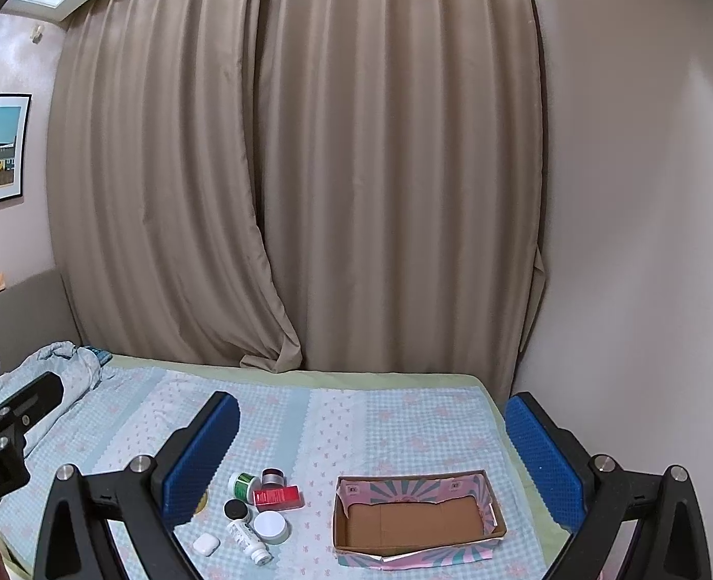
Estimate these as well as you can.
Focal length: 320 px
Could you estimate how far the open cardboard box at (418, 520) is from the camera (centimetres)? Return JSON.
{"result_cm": 53.0}
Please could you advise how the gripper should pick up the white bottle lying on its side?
Grip gently around its middle.
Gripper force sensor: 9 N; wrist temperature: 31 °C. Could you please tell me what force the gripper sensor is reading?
The gripper force sensor is reading 9 N.
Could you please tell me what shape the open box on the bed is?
The open box is rectangular.
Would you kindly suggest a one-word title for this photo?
Bedroom
